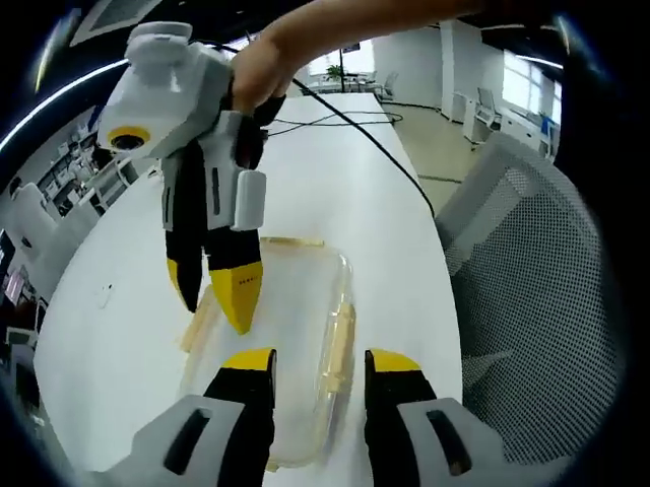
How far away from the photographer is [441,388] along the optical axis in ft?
0.469

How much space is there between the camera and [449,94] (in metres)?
2.672

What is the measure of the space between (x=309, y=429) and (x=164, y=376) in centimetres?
17.7

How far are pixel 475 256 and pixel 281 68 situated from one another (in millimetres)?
318

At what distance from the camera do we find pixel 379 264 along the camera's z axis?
0.812 feet

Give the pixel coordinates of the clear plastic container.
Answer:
[300,304]

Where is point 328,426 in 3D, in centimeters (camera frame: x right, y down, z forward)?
(0.6, 14.9, 13.7)

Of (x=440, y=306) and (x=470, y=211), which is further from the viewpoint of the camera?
(x=470, y=211)

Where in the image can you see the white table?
[132, 335]

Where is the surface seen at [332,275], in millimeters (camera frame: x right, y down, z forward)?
(13, 28, 245)

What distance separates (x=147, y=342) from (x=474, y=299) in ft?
1.478

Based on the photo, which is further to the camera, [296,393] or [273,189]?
[273,189]

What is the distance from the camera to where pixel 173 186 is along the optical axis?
0.401 ft

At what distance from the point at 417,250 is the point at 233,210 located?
228mm

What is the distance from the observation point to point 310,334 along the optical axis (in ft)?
0.657

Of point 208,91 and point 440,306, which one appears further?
point 440,306

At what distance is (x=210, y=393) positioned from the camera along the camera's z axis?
2.39 inches

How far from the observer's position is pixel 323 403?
6.02 inches

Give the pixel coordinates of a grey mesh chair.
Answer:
[538,284]

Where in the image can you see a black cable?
[356,126]

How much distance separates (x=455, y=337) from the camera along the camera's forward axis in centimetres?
17.3
